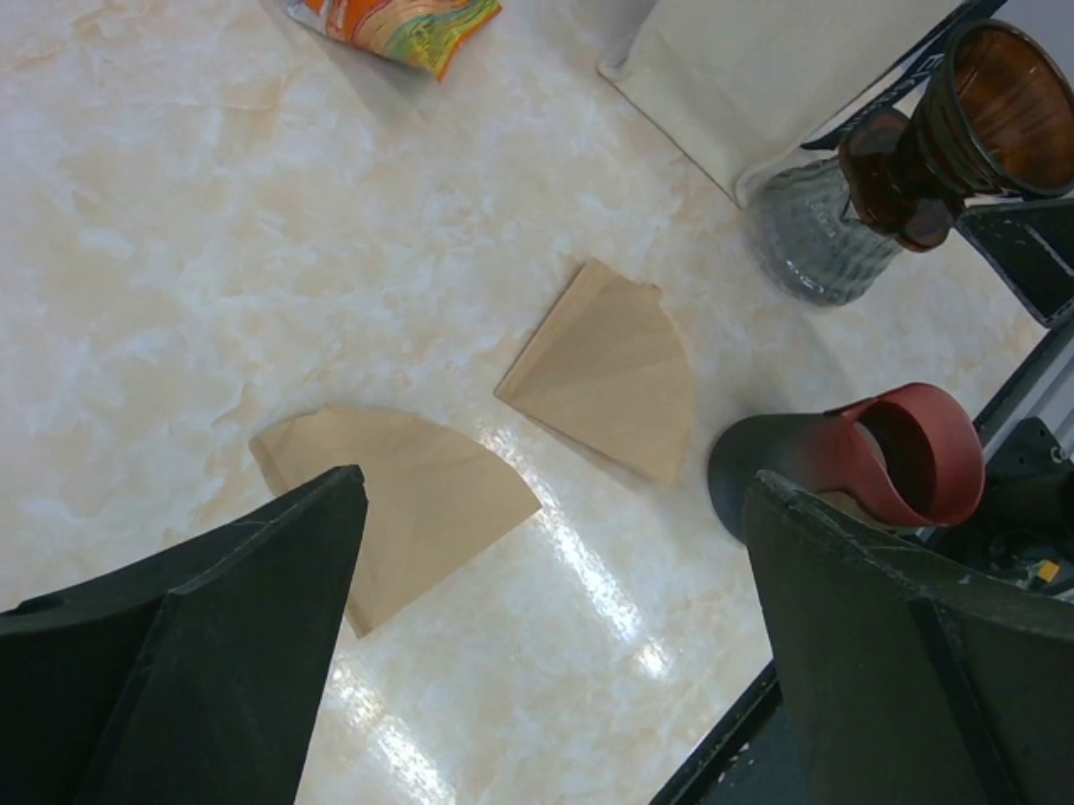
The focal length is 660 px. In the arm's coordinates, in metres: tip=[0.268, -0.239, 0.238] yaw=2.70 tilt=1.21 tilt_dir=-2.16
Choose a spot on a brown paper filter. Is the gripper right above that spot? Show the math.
Brown paper filter: pixel (445, 495)
Where the gripper would land: (411, 557)
Error right in the image: about 0.015 m
Error up in the image: about 0.031 m
Image right, in the arm's axes = (cos(yaw), sin(yaw)) = (cos(2.70), sin(2.70)) = (-0.904, 0.427)
Image up, in the arm's axes = (-sin(yaw), cos(yaw)) = (-0.427, -0.904)
Move = error right * image right + error up * image up = 0.015 * (-0.904, 0.427) + 0.031 * (-0.427, -0.904) = (-0.027, -0.022) m
Target = tip + move = (0.268, -0.239) + (-0.027, -0.022) = (0.241, -0.261) m
Distance to move = sqrt((-0.027)^2 + (-0.022)^2) = 0.035 m
Lined up (within 0.02 m)? 0.035 >= 0.02, so no
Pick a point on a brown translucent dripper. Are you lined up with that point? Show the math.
Brown translucent dripper: pixel (1001, 101)
Where the gripper would land: (411, 557)
Error right in the image: about 0.302 m
Error up in the image: about 0.255 m
Image right, in the arm's axes = (cos(yaw), sin(yaw)) = (cos(2.70), sin(2.70)) = (-0.904, 0.427)
Image up, in the arm's axes = (-sin(yaw), cos(yaw)) = (-0.427, -0.904)
Move = error right * image right + error up * image up = 0.302 * (-0.904, 0.427) + 0.255 * (-0.427, -0.904) = (-0.382, -0.102) m
Target = tip + move = (0.268, -0.239) + (-0.382, -0.102) = (-0.114, -0.341) m
Distance to move = sqrt((-0.382)^2 + (-0.102)^2) = 0.395 m
Lined up (within 0.02 m)? 0.395 >= 0.02, so no
